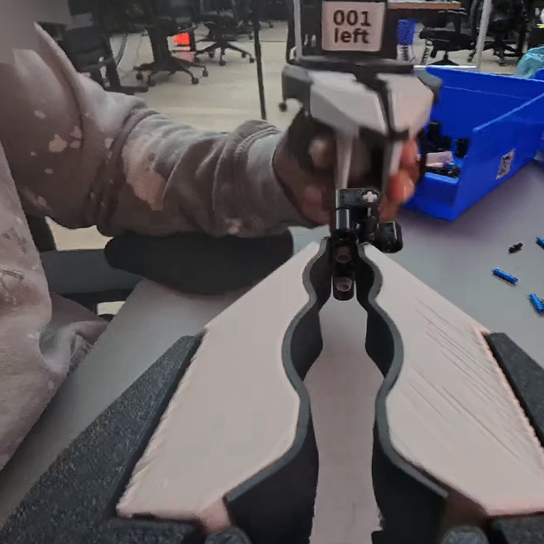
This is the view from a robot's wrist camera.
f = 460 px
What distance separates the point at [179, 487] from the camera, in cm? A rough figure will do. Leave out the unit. 7
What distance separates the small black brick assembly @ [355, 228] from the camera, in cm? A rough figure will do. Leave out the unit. 13
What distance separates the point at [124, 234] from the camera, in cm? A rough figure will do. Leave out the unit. 47
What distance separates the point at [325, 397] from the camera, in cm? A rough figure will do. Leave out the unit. 29
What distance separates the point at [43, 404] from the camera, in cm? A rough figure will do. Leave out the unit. 28
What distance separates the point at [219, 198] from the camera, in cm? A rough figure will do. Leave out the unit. 41
